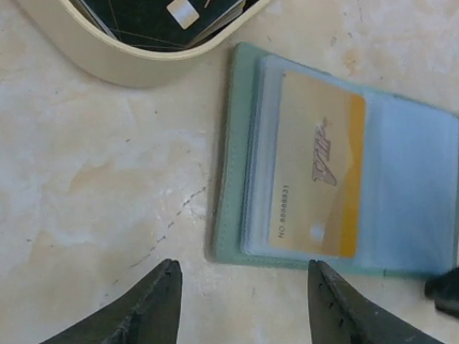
how much left or right till im lined up with the tan oval dish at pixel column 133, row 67
=> 1.6 inches to the left.
What distance is the sage-green folding card holder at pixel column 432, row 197 from the camera at?
=> 10.3 inches.
Estimate the distance from the camera to the gold card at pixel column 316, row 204.
=> 8.8 inches.
Is the tan oval dish beyond where the jaws end up after a 6 inches advance along their pointing direction? Write 1 for yes and 0 for no.
=> 0
aim check on the gold card, tolerance 1 inch
Write 1 for yes and 0 for no.
=> 0
In this picture, the sage-green folding card holder is left of the gripper or right?
=> Right.
